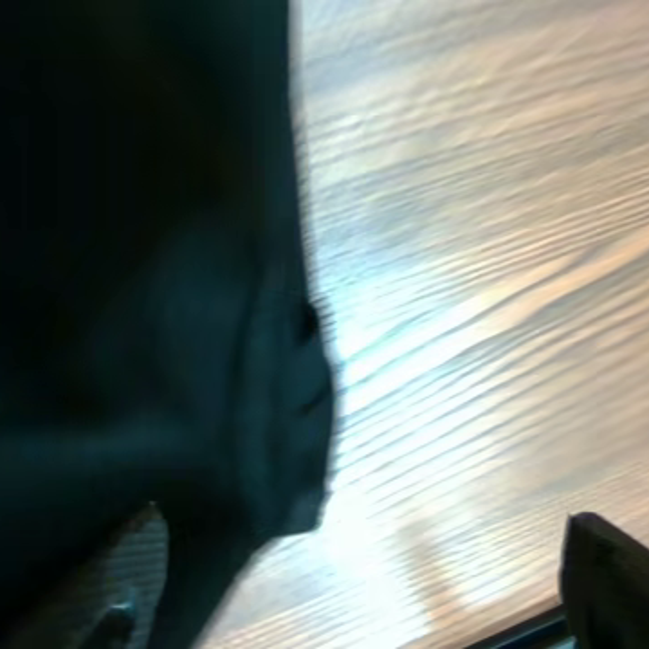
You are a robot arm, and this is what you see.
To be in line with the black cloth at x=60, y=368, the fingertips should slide 3 inches to the left.
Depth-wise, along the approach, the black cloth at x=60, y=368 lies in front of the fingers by 3 inches.
